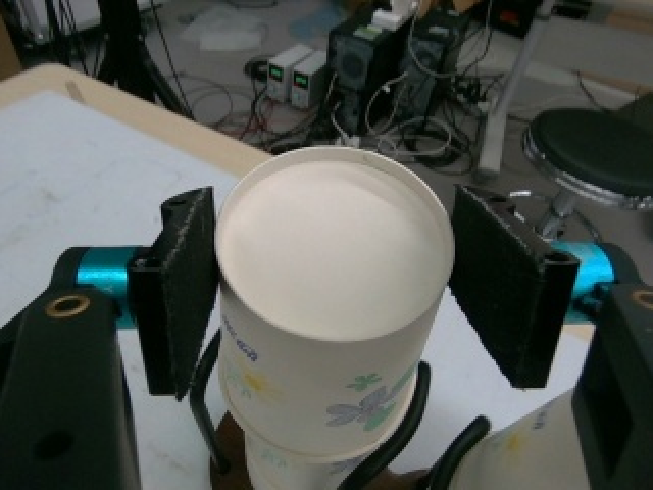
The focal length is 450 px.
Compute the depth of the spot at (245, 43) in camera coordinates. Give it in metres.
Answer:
2.184
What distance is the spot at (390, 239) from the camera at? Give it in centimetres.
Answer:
10.2
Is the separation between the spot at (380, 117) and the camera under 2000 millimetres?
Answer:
Yes
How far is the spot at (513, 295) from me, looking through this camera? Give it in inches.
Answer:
3.4
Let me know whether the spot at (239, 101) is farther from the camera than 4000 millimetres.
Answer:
No
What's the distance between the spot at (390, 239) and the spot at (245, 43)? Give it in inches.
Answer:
92.4
